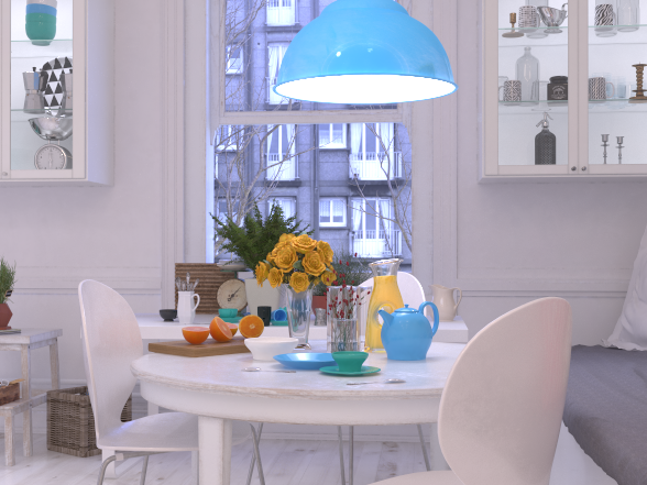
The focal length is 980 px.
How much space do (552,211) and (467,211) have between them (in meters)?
0.40

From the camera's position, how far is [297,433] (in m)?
4.71

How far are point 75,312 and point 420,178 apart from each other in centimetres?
185

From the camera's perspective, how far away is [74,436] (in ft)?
14.3

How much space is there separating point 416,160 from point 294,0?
1033mm

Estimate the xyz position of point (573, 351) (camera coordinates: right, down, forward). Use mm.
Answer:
(1074, 468, 4203)

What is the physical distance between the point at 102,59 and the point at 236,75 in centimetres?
67

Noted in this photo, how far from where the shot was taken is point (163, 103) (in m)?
4.84

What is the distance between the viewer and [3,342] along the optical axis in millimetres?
4324

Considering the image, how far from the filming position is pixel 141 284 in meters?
4.83

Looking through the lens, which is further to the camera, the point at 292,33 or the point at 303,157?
the point at 303,157

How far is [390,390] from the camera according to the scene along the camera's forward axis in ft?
6.75

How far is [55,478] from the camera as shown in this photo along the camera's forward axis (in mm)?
3897

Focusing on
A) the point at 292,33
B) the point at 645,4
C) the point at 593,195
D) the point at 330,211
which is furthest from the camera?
the point at 330,211

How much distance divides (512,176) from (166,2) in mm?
1924

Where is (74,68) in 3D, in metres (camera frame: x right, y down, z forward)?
(-1.15, -0.80, 4.49)

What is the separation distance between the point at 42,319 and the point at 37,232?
1.44ft

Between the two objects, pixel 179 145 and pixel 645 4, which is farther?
pixel 179 145

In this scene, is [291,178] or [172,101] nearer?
[172,101]

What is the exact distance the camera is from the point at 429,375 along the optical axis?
2.29m

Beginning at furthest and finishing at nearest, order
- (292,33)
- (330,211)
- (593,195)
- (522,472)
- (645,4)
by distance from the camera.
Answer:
(330,211)
(292,33)
(593,195)
(645,4)
(522,472)

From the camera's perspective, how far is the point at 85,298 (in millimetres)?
2548

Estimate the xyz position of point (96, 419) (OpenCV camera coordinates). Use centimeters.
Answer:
(-58, 45, 247)
